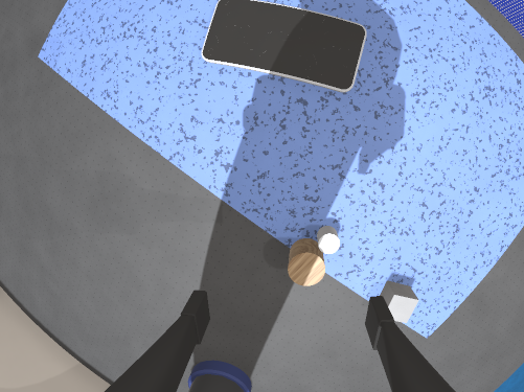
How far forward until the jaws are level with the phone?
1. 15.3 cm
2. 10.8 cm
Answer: 1.
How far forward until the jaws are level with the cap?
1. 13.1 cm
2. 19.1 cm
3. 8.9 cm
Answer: 1.
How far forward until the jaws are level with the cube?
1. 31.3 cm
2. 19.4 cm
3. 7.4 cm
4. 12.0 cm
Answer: 4.
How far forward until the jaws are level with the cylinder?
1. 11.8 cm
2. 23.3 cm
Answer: 1.
